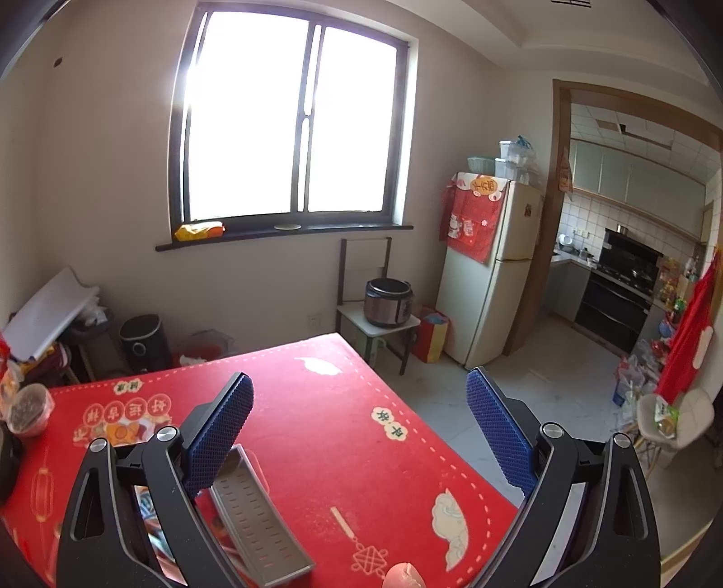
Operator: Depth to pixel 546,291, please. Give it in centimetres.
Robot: 270.8 centimetres, roughly.
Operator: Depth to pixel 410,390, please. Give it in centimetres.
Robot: 170.5 centimetres, roughly.
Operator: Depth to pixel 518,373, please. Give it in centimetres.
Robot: 189.5 centimetres, roughly.
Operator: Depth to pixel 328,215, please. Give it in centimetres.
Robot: 165.8 centimetres, roughly.
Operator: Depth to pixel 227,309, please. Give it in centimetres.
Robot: 141.4 centimetres, roughly.
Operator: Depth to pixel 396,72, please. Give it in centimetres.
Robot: 141.9 centimetres, roughly.
